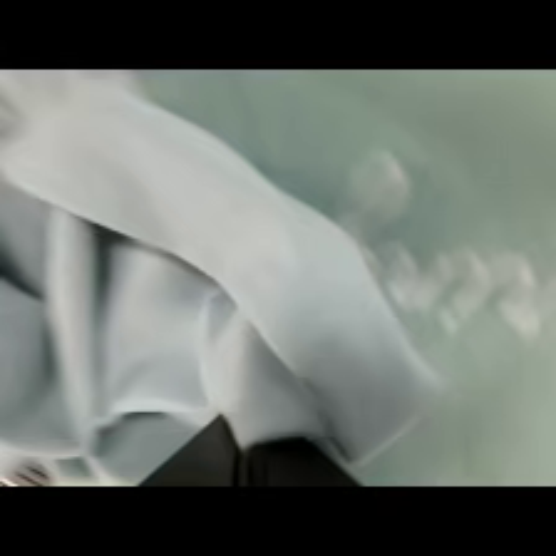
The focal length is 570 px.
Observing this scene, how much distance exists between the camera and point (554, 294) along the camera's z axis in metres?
0.154

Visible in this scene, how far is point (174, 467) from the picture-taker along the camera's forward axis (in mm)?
134

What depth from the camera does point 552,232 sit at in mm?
146
